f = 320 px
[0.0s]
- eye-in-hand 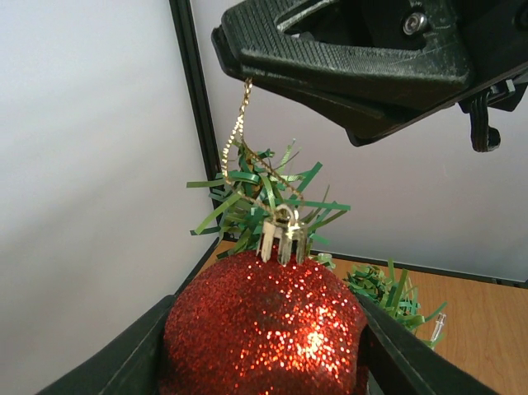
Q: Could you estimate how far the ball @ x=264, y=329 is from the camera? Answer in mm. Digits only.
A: 70
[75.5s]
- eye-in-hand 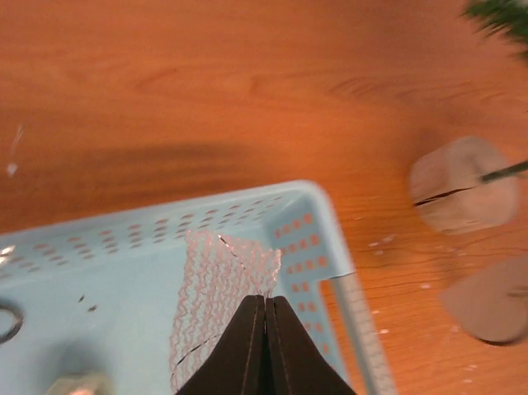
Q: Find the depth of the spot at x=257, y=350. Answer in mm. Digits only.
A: 64
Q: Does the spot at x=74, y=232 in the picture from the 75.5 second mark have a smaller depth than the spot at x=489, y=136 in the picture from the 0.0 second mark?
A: Yes.
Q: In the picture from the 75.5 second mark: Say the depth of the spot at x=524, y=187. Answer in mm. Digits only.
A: 415
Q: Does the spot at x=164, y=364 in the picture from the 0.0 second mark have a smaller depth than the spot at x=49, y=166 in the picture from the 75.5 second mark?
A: Yes.
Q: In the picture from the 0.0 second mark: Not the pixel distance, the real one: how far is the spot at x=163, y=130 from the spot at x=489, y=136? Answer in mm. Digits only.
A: 573
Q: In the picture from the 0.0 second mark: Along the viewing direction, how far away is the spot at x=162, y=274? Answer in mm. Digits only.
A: 683
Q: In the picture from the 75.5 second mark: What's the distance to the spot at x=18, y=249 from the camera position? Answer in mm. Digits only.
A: 155
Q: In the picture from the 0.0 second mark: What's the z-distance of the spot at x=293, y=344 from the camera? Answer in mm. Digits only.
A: 69
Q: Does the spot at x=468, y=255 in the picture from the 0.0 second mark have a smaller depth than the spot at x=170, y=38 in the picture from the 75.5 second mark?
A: No.
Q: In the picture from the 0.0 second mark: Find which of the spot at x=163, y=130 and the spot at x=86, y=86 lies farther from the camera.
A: spot at x=163, y=130
